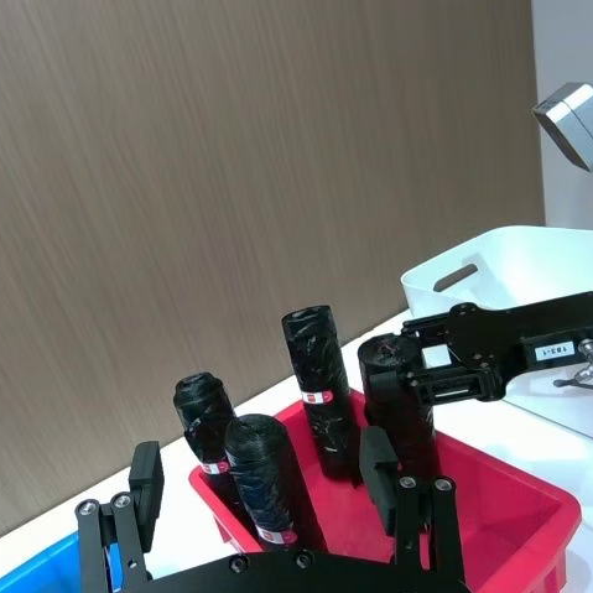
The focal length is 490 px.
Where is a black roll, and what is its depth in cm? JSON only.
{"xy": [265, 469], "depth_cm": 29.1}
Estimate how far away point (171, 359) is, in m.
0.589
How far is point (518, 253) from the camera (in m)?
0.622
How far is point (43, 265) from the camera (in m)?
0.505
